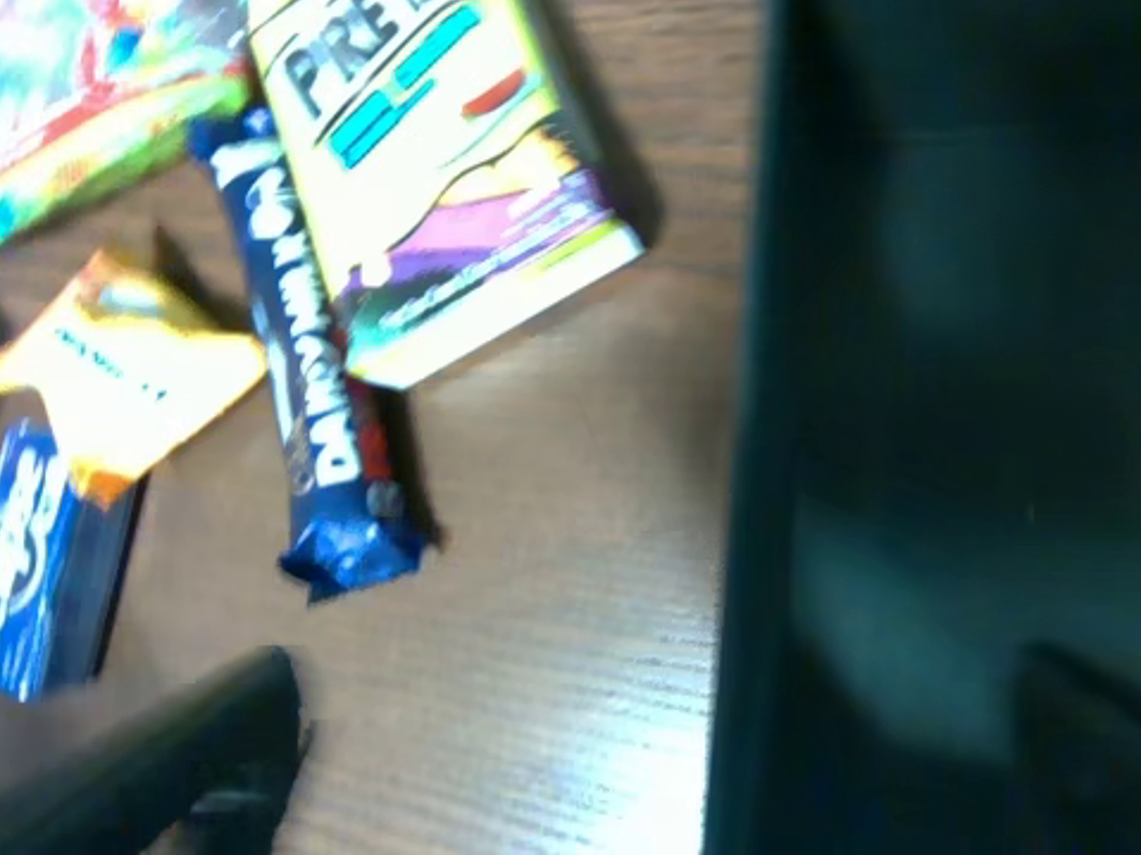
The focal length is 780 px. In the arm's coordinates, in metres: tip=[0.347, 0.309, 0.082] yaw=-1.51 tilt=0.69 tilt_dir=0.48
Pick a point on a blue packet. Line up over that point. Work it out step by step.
Blue packet: at (358, 546)
Where the gripper would land: (763, 649)
Gap right in the image: about -0.099 m
Gap up in the image: about 0.022 m
Image right, in the arm's axes = (cos(yaw), sin(yaw)) = (cos(-1.51), sin(-1.51)) = (0.061, -0.998)
Image up, in the arm's axes = (-sin(yaw), cos(yaw)) = (0.998, 0.061)
Move = gap right * image right + gap up * image up = -0.099 * (0.061, -0.998) + 0.022 * (0.998, 0.061) = (0.016, 0.100) m
Target = tip + move = (0.347, 0.309) + (0.016, 0.100) = (0.363, 0.409) m
Length of the move = sqrt(0.016^2 + 0.100^2) = 0.101 m
Lined up to begin with (within 0.02 m)? 0.101 >= 0.02, so no
